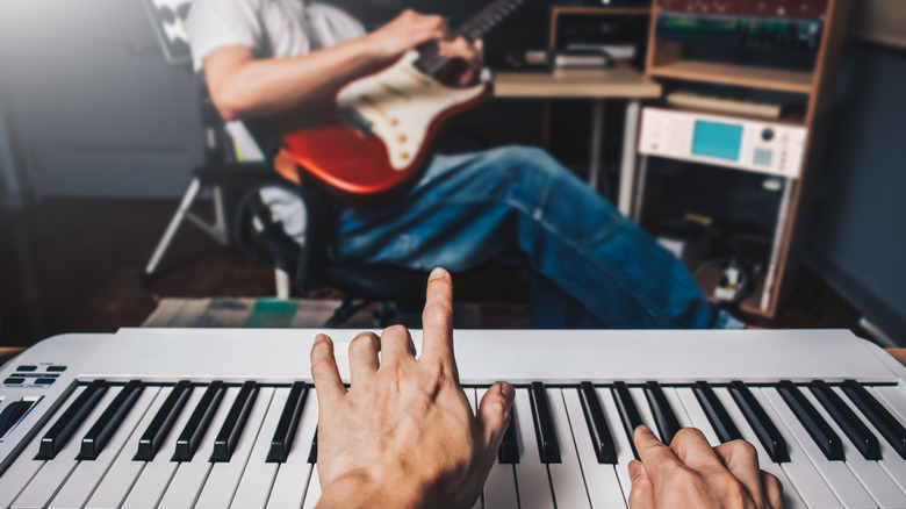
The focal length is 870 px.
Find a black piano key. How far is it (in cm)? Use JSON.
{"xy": [71, 420], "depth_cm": 70.5}
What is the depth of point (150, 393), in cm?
74.2
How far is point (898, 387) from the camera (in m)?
0.75
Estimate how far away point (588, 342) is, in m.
0.80
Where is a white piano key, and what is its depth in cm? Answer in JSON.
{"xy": [618, 441], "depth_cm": 70.8}
